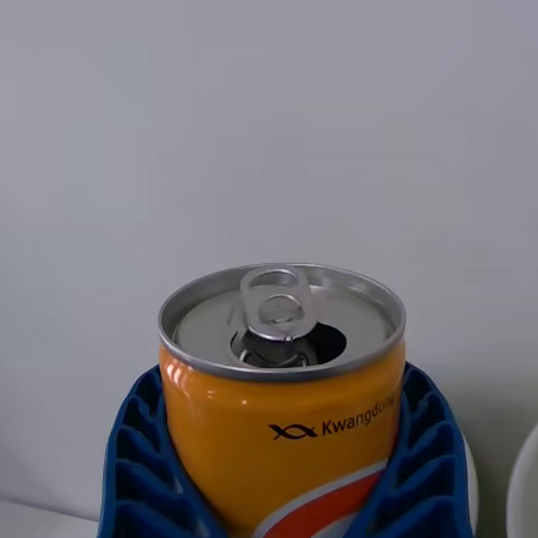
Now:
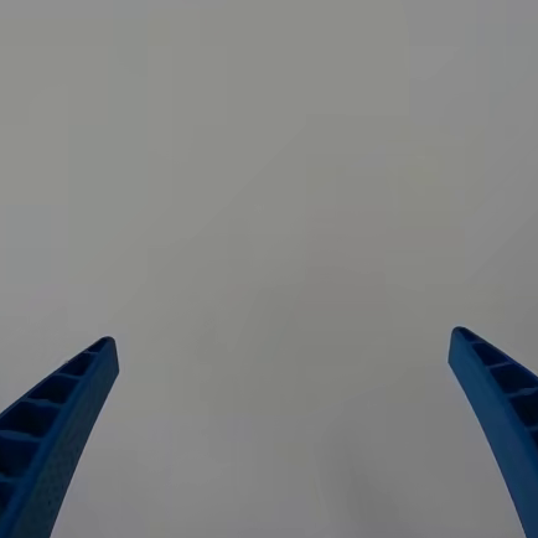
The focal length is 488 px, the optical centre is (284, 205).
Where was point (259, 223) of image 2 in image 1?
[220, 112]
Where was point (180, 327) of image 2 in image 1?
[164, 199]
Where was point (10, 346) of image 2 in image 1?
[35, 222]
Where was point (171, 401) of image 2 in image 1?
[160, 256]
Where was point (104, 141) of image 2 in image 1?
[100, 53]
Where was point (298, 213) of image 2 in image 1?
[248, 102]
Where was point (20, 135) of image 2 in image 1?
[33, 51]
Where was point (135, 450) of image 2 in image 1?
[135, 297]
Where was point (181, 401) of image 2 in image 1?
[167, 256]
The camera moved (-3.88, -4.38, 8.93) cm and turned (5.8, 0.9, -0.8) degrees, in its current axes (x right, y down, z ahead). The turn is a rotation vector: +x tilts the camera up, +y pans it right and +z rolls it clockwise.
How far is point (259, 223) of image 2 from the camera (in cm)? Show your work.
Match in image 1: (220, 112)
Lens distortion: small
With the camera's turn undone = (220, 112) rotated by (-5.8, -0.9, 0.8) degrees = (214, 161)
Disparity in y = 161 - 223 = -62 px
Pixels from centre = 161 - 205 = -44 px
Depth = (focal length * move down - pixels from centre * move ahead) / disparity = (488 * (-4.38) - (-44) * 8.93) / (-62) = (-2137.44 - (-392.92)) / (-62) = -1744.52 / (-62) = 28.1 cm
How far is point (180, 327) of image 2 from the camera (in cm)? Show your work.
Match in image 1: (164, 199)
Lens distortion: small
With the camera's turn undone = (164, 199) rotated by (-5.8, -0.9, 0.8) degrees = (155, 247)
Disparity in y = 247 - 327 = -80 px
Pixels from centre = 247 - 205 = 42 px
Depth = (focal length * move down - pixels from centre * move ahead) / disparity = (488 * (-4.38) - 42 * 8.93) / (-80) = (-2137.44 - 375.06) / (-80) = -2512.5 / (-80) = 31.4 cm
